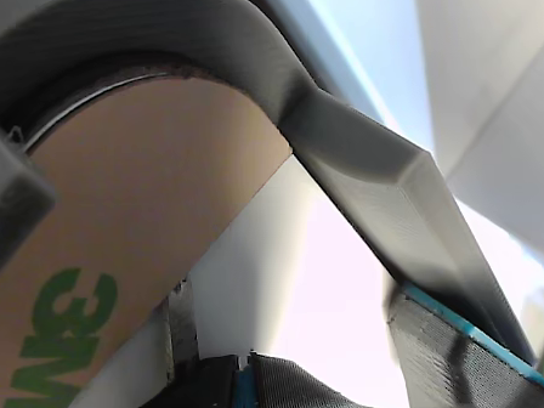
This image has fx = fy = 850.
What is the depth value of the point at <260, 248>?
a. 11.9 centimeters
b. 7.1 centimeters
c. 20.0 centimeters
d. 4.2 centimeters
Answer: a
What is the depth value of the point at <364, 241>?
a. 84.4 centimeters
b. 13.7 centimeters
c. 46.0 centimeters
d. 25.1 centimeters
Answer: b
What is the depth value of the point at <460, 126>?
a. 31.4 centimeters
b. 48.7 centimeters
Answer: a
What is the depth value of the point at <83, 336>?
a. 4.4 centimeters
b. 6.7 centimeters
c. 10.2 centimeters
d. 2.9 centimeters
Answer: c
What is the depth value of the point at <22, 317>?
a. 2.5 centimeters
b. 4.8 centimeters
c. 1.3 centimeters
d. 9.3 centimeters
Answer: d
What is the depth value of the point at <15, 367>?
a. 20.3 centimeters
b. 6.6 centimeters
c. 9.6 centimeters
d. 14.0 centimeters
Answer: c
